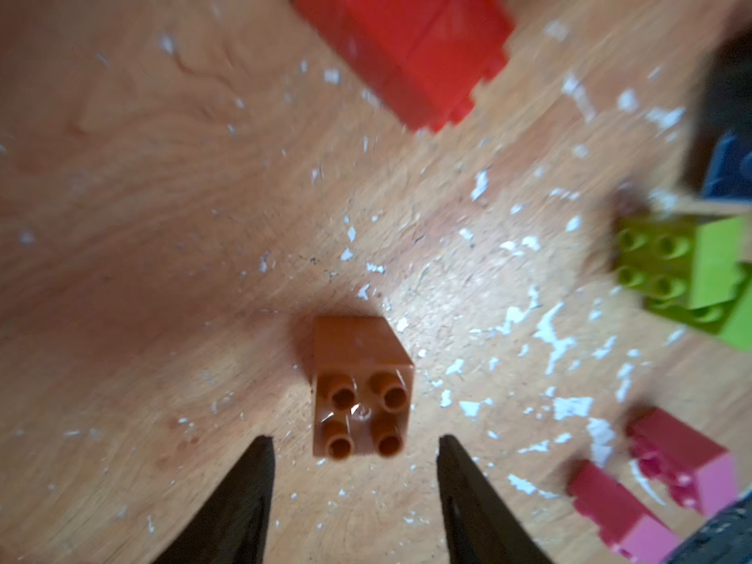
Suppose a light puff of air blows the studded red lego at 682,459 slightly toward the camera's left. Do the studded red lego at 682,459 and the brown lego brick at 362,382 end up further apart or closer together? Closer together.
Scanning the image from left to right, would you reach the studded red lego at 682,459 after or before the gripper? After.
